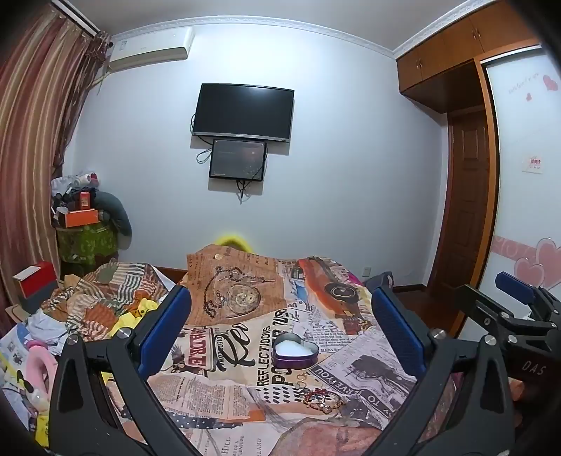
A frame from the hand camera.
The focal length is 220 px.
Which of the purple heart-shaped tin at (x=296, y=350) or the TV at (x=243, y=112) is the shorter distance from the camera?
=> purple heart-shaped tin
Which of the newspaper-print cloth at (x=350, y=368) or the surface at (x=163, y=145) is the shorter distance from the camera?
=> newspaper-print cloth at (x=350, y=368)
Which of the wooden floor at (x=421, y=308) or the surface at (x=239, y=110) is the shorter distance from the camera?
=> surface at (x=239, y=110)
Which of the surface at (x=191, y=135) or the surface at (x=345, y=189) is the shorter distance from the camera?
=> surface at (x=191, y=135)
Which of the surface at (x=395, y=274) or the surface at (x=217, y=215) is the shorter distance from the camera?
=> surface at (x=217, y=215)
